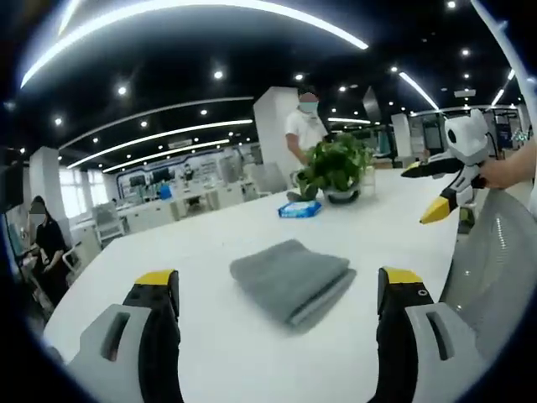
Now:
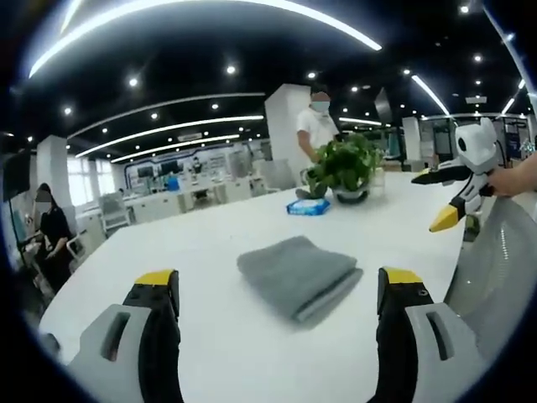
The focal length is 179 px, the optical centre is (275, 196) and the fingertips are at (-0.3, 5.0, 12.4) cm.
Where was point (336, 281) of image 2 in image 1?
[329, 284]
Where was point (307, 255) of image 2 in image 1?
[299, 259]
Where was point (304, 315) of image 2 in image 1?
[297, 319]
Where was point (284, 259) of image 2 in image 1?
[275, 264]
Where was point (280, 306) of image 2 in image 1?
[274, 311]
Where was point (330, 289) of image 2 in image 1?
[323, 292]
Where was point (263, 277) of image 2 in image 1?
[255, 282]
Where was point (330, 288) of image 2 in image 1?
[323, 291]
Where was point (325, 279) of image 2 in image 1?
[317, 282]
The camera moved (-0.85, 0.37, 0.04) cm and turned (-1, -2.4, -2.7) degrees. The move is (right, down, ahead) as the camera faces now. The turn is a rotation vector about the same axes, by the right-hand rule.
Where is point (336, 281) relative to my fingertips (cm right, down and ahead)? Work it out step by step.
Same point in image 1: (329, 284)
Lens distortion: too large to triangulate
Estimated depth ≈ 27.3 cm
Right of the camera ≈ 10.7 cm
Down from the camera ≈ 14.9 cm
Offset = (right, down, depth) − fingertips = (10.7, 14.9, 27.3) − (-0.3, 5.0, 12.4) = (11.0, 9.9, 14.9) cm
Between the fingers? no
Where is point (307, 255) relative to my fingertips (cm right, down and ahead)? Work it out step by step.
Same point in image 1: (299, 259)
Lens distortion: small
Corrected for the turn = (299, 259) rotated by (1, 2.4, 2.7) degrees = (304, 257)
Parallax in x = 304 − 307 = -3 px, too small to triangulate
Estimated depth ≈ 35.5 cm
Right of the camera ≈ 6.7 cm
Down from the camera ≈ 12.4 cm
Offset = (right, down, depth) − fingertips = (6.7, 12.4, 35.5) − (-0.3, 5.0, 12.4) = (7.0, 7.4, 23.1) cm
Between the fingers? no
